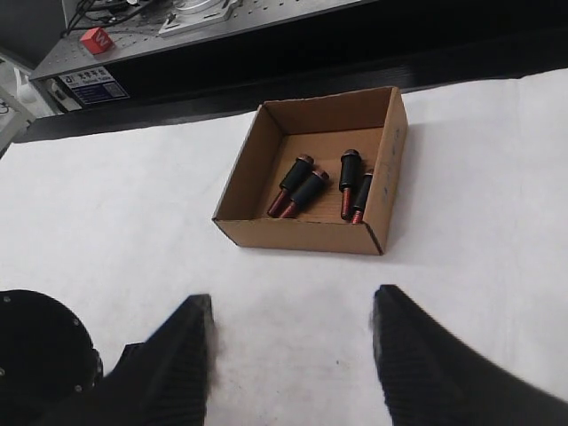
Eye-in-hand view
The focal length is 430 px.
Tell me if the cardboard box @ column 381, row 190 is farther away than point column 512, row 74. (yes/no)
no
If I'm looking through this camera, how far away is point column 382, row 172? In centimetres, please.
around 35.6 centimetres
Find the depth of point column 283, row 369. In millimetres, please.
around 332 millimetres
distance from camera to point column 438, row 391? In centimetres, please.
around 7.5 centimetres
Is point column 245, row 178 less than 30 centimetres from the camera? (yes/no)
no
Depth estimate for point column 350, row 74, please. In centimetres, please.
around 52.2 centimetres
